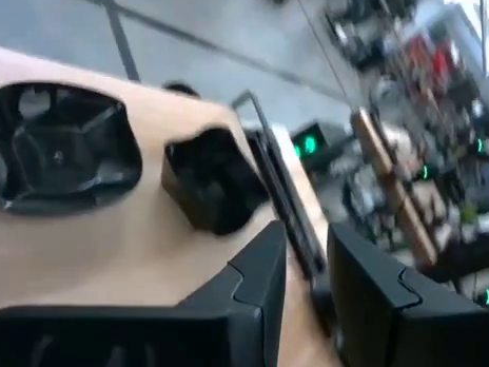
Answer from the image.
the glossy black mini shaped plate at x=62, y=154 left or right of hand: Left
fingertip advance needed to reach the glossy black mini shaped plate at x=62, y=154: 10 centimetres
